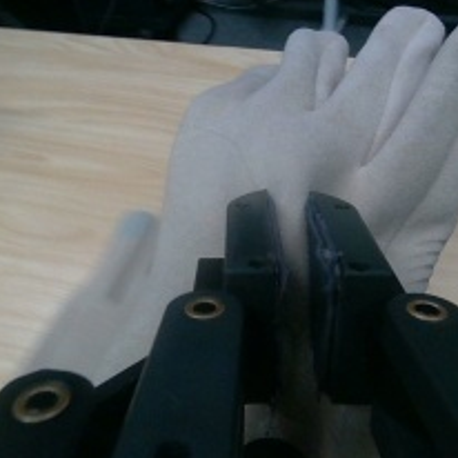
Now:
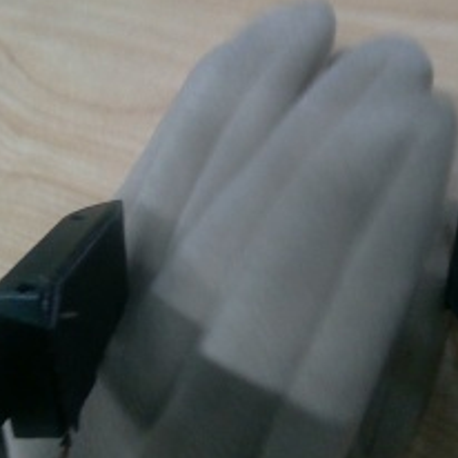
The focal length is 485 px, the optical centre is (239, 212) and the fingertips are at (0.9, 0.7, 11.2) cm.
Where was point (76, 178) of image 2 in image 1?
[40, 272]
